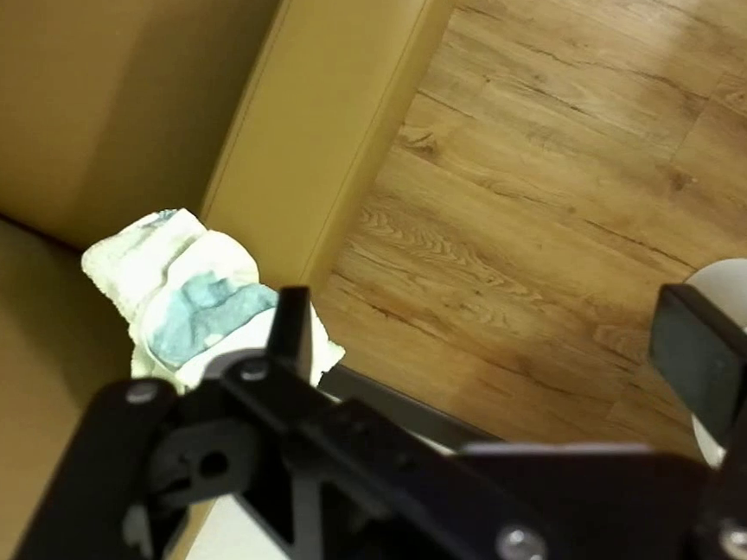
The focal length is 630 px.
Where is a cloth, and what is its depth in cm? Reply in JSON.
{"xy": [170, 269], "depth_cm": 49.2}
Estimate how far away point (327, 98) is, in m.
0.481
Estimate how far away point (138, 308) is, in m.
0.493
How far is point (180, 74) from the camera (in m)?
0.703
